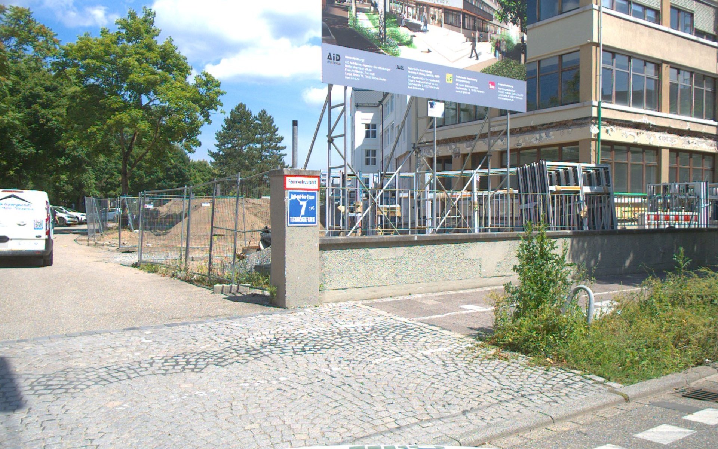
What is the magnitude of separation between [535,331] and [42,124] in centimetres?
4089

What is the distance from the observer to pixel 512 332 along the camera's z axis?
23.1 feet

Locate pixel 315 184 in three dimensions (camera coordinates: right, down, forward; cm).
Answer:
(-74, -52, 906)

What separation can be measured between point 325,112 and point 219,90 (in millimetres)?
25044

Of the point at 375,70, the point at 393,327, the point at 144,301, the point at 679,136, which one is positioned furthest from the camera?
the point at 679,136

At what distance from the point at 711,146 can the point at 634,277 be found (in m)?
26.2

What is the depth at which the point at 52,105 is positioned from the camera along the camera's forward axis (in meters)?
41.7

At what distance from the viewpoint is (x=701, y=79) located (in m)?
34.1

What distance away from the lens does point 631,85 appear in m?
35.9

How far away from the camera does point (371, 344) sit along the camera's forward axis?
22.8 ft

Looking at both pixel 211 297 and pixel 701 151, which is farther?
pixel 701 151

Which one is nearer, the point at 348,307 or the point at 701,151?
the point at 348,307

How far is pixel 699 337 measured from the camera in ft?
22.9

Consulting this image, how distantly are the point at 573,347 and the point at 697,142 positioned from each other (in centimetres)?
3153

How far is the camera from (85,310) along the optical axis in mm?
8789

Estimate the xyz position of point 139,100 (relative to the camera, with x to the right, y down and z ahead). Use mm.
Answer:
(-11951, -6083, 32019)

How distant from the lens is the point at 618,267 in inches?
511

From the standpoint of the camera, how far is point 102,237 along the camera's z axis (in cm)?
3114

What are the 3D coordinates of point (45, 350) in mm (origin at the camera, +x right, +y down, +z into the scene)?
(-3371, 1305, 6382)

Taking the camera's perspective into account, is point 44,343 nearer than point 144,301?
Yes

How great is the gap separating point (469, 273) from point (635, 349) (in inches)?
189

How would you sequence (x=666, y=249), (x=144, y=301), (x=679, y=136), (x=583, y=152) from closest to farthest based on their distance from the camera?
(x=144, y=301) < (x=666, y=249) < (x=583, y=152) < (x=679, y=136)

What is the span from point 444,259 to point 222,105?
26.6m
